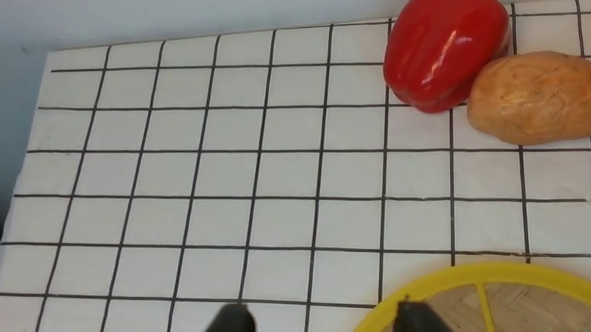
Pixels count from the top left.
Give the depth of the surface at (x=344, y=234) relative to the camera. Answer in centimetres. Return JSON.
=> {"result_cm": 47.5}
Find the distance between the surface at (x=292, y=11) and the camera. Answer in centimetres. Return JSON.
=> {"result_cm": 56.6}
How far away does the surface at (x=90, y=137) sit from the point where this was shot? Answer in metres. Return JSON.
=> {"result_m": 0.556}
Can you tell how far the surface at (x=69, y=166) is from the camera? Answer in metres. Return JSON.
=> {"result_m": 0.546}
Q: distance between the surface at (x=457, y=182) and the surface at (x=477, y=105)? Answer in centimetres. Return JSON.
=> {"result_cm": 5.7}
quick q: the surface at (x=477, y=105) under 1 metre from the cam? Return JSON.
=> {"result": true}
